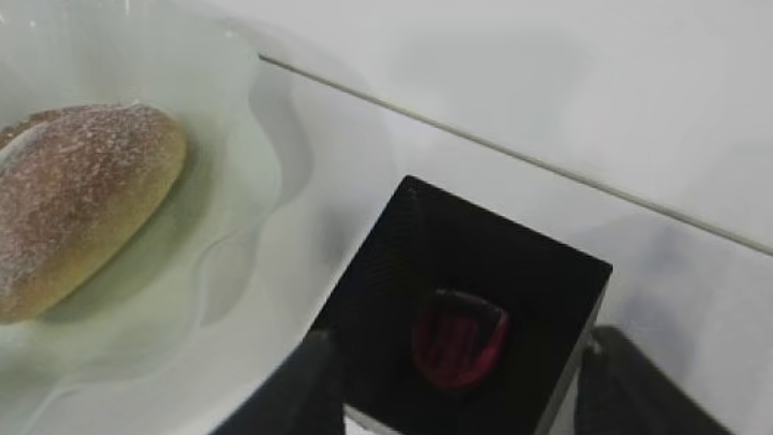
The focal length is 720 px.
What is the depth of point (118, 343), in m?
0.324
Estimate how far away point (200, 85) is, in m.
0.351
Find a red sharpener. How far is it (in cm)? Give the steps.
Location: (459, 338)
Edges: (435, 387), (477, 297)
Apparent size = sqrt((477 - 435)**2 + (387 - 297)**2) = 99 px
Real size ~ 4.1 cm
Depth = focal length * real size / apparent size = 720 * 4.1 / 99 = 29.8 cm
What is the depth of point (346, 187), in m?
0.351
